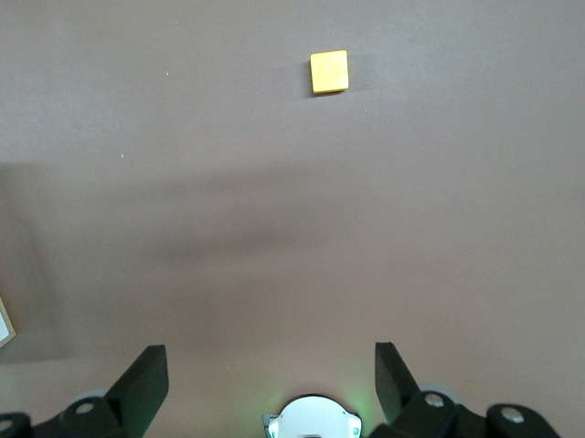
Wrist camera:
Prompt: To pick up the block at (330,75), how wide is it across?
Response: 49 mm.

